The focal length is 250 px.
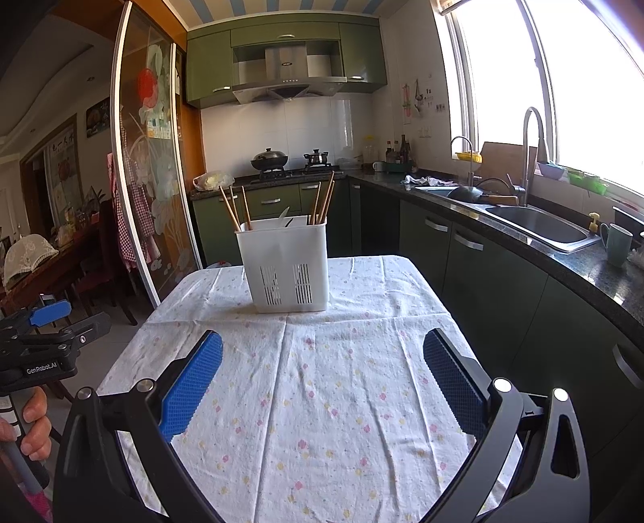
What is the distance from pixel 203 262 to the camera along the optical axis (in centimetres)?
197.8

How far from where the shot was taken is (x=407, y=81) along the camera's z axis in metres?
1.51

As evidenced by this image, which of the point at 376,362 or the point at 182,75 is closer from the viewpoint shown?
the point at 376,362

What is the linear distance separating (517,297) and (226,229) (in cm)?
195.0

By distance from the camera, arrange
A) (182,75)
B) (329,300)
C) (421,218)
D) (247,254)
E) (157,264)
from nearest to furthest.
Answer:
(247,254)
(329,300)
(421,218)
(157,264)
(182,75)

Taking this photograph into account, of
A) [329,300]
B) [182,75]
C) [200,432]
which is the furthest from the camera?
[182,75]

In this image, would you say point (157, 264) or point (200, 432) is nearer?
point (200, 432)

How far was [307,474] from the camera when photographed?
179 mm

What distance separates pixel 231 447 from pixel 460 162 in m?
1.69

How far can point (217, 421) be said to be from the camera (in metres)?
0.24

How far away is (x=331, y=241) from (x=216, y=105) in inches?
68.64

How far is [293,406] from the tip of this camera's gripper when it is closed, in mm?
189

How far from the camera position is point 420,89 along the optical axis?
141.6cm

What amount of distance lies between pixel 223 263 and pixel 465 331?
72.22 inches

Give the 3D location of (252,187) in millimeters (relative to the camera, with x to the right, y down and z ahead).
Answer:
(-522, -601, 1800)

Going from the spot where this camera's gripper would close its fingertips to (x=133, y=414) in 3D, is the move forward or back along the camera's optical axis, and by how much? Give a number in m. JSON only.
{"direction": "back", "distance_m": 0.080}

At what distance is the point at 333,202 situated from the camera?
1.96 meters

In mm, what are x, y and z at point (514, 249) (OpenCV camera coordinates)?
(472, -40, 465)

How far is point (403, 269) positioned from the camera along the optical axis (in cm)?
54.9

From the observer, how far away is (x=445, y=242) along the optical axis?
794 mm

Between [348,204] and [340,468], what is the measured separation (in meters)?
1.94

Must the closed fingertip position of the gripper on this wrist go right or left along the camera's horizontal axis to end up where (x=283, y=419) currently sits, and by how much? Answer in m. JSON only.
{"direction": "left", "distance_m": 0.043}

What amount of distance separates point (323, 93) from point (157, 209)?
178.8cm

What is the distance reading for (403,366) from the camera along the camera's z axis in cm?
30.1

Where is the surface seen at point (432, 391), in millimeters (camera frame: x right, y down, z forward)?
(138, 155, 255)

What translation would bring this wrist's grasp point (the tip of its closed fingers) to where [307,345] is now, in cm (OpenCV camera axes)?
(-1.9, 8.2, 22.8)
